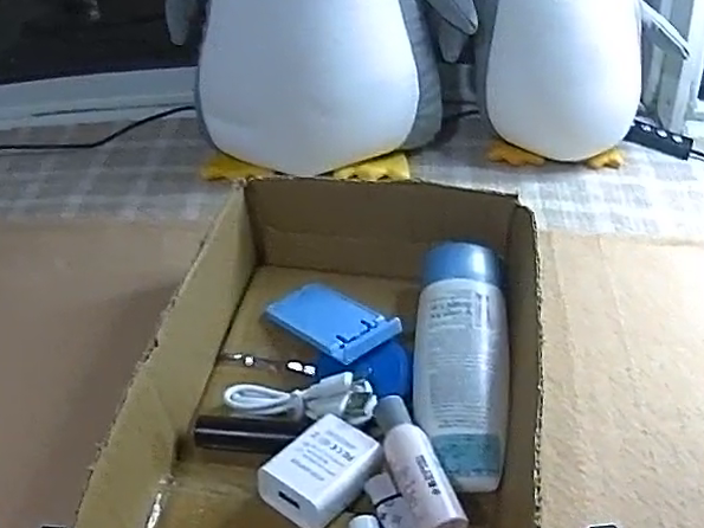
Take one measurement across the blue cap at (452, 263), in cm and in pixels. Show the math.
Actual span ≈ 4.2 cm
Edge pixels: (424, 263), (501, 264)
Apparent span = √((501 − 424)² + (264 − 263)²) = 77 px
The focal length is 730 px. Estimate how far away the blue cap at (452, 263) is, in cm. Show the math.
Distance = focal length × actual span ÷ apparent span = 730 × 4.2 ÷ 77 = 39.8 cm
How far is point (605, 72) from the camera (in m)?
0.46
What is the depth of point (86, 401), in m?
0.39
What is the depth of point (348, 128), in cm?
48.1
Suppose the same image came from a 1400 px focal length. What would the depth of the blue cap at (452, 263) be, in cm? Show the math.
Distance = focal length × actual span ÷ apparent span = 1400 × 4.2 ÷ 77 = 76.4 cm
